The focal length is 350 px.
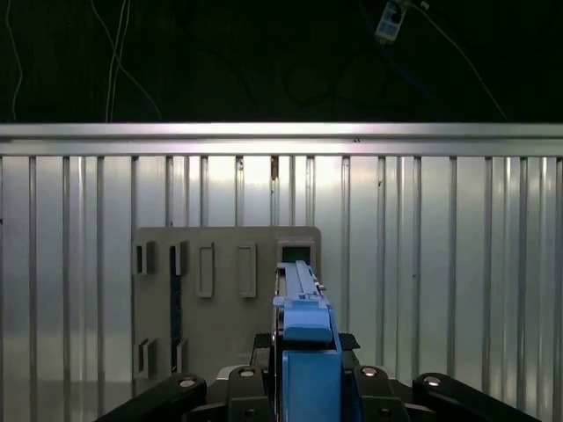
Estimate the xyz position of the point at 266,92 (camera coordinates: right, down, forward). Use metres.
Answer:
(-0.044, -0.431, 1.230)

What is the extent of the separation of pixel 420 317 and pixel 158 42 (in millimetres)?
1265

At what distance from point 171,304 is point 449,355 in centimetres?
31.5

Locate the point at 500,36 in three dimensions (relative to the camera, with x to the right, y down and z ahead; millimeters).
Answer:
(778, -627, 1212)

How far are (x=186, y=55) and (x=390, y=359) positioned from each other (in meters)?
1.204

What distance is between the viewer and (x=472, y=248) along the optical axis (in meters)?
0.391

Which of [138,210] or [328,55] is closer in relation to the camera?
[138,210]

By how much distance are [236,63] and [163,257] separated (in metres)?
1.025

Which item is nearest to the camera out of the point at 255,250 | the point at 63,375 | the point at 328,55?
the point at 255,250

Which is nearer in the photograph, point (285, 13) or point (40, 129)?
point (40, 129)

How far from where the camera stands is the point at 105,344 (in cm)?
39.9

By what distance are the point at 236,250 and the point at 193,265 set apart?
2.00 inches

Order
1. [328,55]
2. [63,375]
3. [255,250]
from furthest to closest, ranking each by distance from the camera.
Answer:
[328,55] > [63,375] > [255,250]

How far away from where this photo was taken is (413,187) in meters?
0.394

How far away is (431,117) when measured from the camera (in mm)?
1221

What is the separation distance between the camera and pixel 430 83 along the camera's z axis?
1.218 m

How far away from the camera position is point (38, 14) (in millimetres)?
1253

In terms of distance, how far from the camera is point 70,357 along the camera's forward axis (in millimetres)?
401

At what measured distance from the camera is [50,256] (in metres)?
0.398

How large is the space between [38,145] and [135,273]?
193mm

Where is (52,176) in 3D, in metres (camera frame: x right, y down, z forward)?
(-0.261, -0.045, 0.398)

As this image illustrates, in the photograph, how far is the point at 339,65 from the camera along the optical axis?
4.006 ft

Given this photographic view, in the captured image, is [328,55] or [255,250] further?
[328,55]
